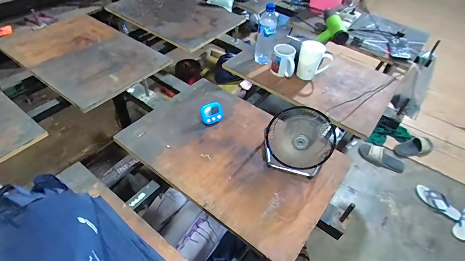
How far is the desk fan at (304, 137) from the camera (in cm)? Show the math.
Edges: (308, 106), (308, 178)
Actual size ~ 18.7 cm
Size in pixels = 178 - 106 = 72 px
Focal length ~ 280 px
Depth = focal length * actual size / size in pixels = 280 * 18.7 / 72 = 72.7 cm
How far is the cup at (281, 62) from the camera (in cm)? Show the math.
Edges: (282, 43), (282, 77)
Actual size ~ 12.7 cm
Size in pixels = 77 - 43 = 34 px
Depth = focal length * actual size / size in pixels = 280 * 12.7 / 34 = 104.6 cm
